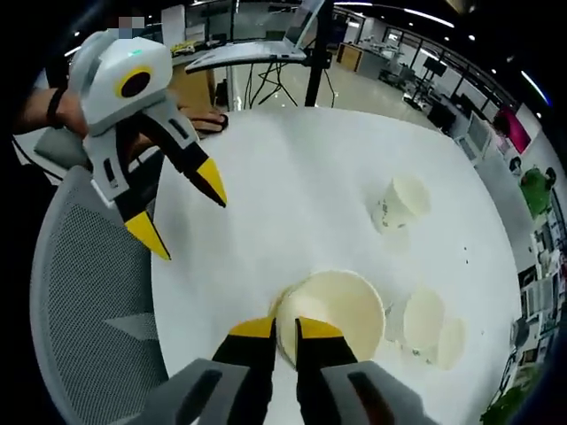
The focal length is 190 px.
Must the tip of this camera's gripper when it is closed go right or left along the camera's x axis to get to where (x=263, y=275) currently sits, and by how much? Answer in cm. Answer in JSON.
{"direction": "left", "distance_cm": 3.8}

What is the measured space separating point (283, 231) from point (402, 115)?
124.48 inches

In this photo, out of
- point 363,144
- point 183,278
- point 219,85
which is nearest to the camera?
point 183,278

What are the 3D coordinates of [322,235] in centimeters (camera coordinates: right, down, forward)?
(5.5, 1.3, 26.4)

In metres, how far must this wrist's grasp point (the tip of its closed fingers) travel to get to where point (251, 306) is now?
0.107

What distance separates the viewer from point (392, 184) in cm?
22.5

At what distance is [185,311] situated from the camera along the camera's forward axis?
7.65 inches

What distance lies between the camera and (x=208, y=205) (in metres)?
0.266

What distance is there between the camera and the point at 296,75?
2251 mm

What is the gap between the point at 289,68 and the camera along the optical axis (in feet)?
7.978

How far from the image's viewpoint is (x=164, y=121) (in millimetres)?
123

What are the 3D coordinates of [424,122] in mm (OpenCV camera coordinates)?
(2525, -1867, 2244)

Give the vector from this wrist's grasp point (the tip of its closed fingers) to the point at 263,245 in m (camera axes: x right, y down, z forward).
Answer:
(-0.040, -0.029, 0.119)

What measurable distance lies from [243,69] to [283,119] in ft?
10.135

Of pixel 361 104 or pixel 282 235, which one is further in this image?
pixel 361 104

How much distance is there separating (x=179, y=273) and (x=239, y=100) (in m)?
2.123

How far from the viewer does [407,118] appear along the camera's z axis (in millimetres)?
2104

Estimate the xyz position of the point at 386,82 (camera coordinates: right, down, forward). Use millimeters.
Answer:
(2439, -3433, 2942)

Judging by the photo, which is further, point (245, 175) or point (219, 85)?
point (219, 85)

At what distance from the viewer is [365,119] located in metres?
0.450

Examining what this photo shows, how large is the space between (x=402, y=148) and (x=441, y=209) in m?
0.201

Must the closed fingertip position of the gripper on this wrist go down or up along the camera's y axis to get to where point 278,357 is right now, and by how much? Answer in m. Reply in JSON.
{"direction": "down", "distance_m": 0.103}

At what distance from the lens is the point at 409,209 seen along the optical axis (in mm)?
205

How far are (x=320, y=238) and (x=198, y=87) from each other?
167.4cm

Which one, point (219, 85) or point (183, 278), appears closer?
point (183, 278)

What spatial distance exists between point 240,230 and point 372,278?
0.661 ft

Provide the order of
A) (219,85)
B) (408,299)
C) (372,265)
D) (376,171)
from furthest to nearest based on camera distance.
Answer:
1. (219,85)
2. (376,171)
3. (372,265)
4. (408,299)
